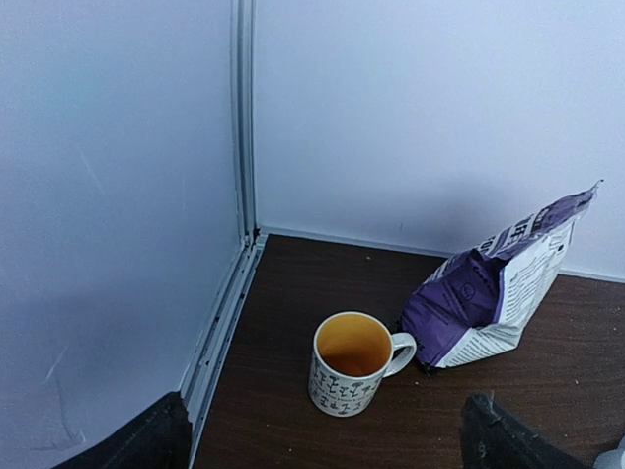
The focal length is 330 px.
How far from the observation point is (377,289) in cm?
56.5

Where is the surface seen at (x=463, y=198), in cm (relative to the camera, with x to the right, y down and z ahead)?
(29.4, -7.1, 60.1)

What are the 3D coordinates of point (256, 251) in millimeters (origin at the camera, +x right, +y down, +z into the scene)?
(-107, 32, 626)

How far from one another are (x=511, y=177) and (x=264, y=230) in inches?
20.07

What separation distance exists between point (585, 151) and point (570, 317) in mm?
335

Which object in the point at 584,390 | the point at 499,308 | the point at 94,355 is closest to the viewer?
the point at 94,355

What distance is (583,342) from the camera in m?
0.467

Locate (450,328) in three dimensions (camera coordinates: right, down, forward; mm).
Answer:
(170, 115, 373)

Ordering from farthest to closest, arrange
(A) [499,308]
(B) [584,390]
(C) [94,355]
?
1. (B) [584,390]
2. (A) [499,308]
3. (C) [94,355]

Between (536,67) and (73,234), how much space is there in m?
0.665

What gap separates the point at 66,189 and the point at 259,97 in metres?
0.414

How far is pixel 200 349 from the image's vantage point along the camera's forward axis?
449 mm

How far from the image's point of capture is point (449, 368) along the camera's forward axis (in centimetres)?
44.1

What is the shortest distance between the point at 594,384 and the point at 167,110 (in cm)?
76.9

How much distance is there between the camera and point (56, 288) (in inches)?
7.54

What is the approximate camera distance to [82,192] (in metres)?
0.215

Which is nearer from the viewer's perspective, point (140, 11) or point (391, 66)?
point (140, 11)

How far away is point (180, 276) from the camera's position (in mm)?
400

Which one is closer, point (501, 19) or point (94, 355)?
point (94, 355)

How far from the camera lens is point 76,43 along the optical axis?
6.78 inches

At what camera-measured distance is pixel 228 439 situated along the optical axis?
0.347 meters

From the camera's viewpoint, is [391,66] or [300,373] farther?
[391,66]

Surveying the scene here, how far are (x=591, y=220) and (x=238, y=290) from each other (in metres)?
0.764
